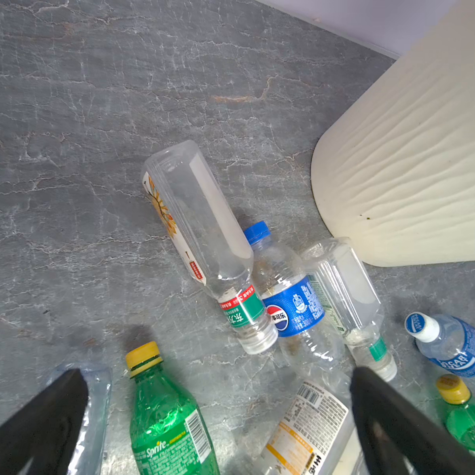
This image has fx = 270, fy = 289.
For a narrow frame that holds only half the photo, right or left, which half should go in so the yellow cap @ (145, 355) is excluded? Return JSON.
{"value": "right"}
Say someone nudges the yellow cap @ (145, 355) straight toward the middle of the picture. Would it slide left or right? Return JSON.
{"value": "right"}
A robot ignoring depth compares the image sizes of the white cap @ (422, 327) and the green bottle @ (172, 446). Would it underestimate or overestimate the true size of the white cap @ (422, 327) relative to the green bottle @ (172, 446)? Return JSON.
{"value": "underestimate"}
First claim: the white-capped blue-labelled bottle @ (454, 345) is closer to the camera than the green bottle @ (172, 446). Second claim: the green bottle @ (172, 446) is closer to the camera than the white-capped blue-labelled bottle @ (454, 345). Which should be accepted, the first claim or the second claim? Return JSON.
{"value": "the second claim"}
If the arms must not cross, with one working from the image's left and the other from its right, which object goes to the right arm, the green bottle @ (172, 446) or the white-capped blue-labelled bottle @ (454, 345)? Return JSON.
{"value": "the white-capped blue-labelled bottle"}
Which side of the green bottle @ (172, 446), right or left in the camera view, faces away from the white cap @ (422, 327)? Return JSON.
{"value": "left"}
